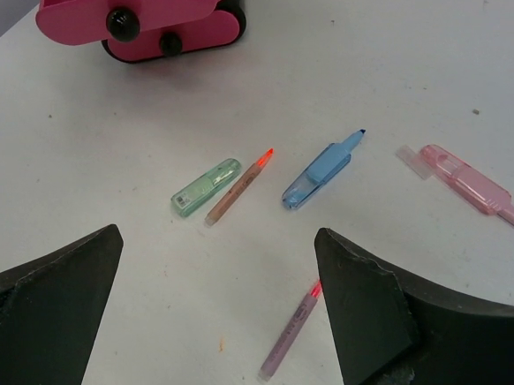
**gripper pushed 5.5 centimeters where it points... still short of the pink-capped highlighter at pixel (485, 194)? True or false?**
True.

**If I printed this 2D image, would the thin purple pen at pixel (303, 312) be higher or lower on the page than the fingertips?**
Lower.

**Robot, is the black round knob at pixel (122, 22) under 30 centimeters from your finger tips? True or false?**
True.

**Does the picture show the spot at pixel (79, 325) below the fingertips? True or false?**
True.

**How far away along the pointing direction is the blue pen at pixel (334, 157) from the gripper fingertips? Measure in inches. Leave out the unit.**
6.8

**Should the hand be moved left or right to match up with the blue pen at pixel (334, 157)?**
right

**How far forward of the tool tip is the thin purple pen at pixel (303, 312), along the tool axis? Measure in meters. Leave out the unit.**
0.033

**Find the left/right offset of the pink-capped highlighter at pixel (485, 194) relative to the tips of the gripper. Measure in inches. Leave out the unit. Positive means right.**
9.2

